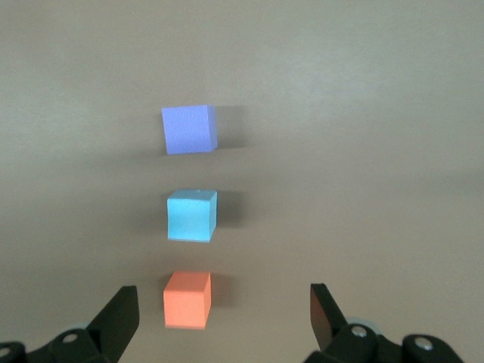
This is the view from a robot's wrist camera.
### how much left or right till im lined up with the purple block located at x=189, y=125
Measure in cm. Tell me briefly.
Close to 5.6 cm left.

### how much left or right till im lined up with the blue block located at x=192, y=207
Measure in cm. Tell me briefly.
Close to 5.7 cm left.

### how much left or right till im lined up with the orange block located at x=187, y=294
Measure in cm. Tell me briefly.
Close to 7.2 cm left.

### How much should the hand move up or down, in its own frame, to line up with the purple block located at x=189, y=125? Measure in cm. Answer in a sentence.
Move the gripper 10.8 cm up.

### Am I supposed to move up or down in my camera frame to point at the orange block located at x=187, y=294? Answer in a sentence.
The gripper should go down.

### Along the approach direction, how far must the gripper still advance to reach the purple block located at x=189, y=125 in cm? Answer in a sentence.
The purple block located at x=189, y=125 is 22.3 cm ahead.

